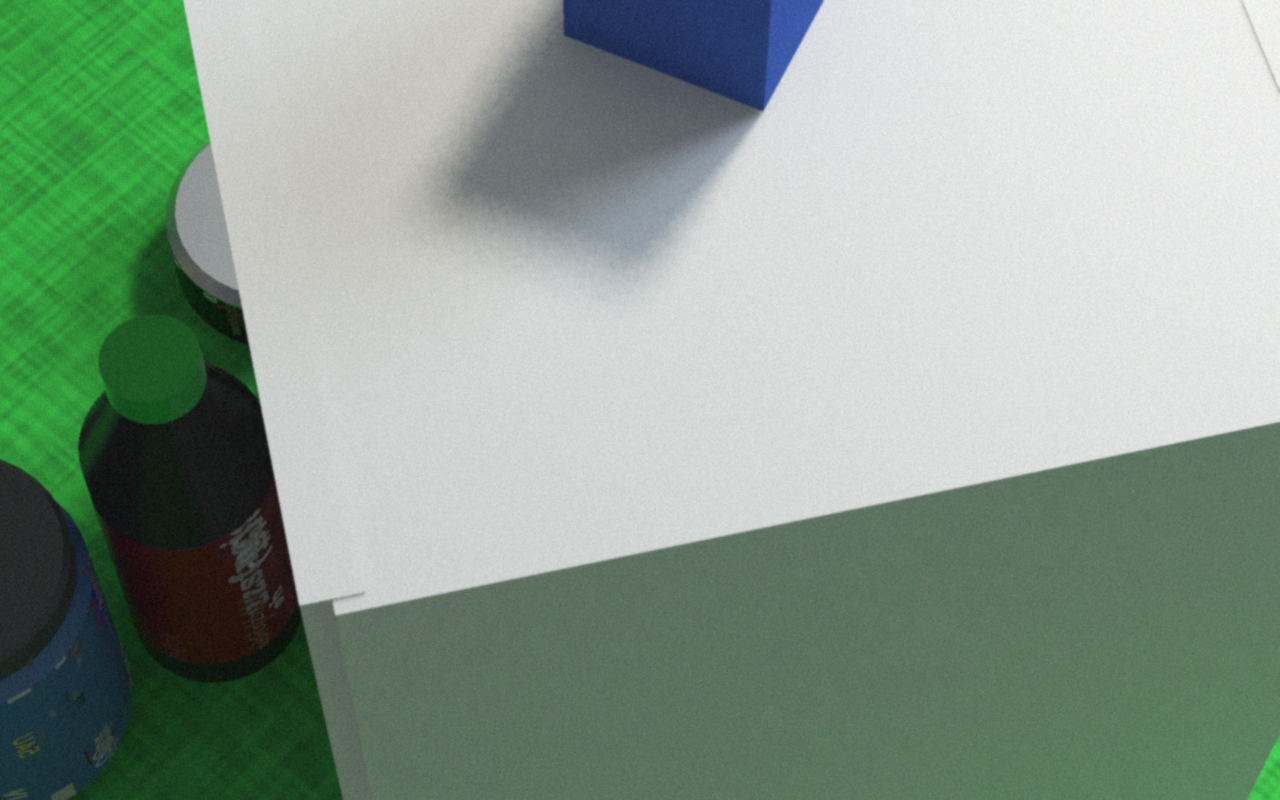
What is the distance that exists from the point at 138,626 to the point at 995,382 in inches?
17.37

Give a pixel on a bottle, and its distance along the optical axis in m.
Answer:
(188,504), 0.876 m

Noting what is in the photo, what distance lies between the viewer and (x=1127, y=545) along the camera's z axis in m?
0.638

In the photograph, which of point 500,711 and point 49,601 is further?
point 49,601

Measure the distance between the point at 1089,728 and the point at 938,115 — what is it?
0.177 m

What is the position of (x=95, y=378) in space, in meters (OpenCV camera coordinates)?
(-0.195, -0.008, 1.038)

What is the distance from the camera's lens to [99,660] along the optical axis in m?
0.916

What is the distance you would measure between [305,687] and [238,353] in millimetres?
135

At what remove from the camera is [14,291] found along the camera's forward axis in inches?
41.58

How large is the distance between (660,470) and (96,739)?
0.400 metres

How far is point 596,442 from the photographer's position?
599 millimetres

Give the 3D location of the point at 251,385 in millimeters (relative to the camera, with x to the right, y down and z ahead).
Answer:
(-139, -5, 1037)

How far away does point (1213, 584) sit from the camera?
0.668 m

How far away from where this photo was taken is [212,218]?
3.381 feet

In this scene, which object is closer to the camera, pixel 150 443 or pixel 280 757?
pixel 150 443

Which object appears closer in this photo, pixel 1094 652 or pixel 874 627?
pixel 874 627

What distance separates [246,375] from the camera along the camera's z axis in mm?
1039

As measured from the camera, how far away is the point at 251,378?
1038mm
